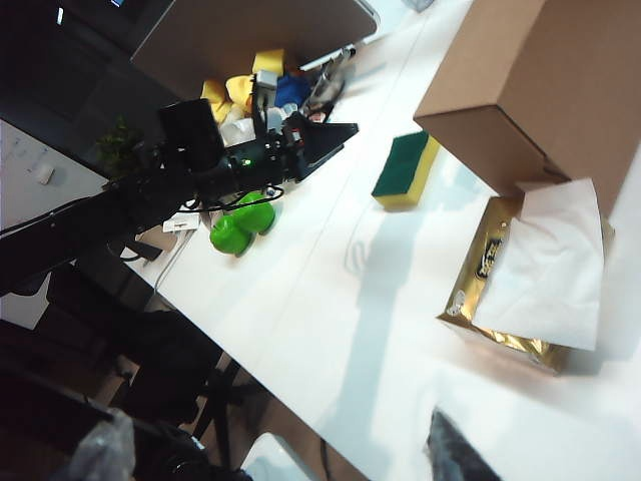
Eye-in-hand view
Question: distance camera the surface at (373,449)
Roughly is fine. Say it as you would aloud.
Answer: forty-eight centimetres

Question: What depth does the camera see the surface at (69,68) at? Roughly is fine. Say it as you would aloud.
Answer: three hundred thirty-nine centimetres

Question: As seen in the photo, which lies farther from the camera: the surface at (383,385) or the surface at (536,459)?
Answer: the surface at (383,385)

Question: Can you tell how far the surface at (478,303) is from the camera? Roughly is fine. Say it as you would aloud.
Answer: thirty-nine centimetres

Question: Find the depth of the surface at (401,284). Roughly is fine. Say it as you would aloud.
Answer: fifty-six centimetres

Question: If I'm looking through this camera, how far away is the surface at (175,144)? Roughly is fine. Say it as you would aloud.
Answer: fifty-one centimetres

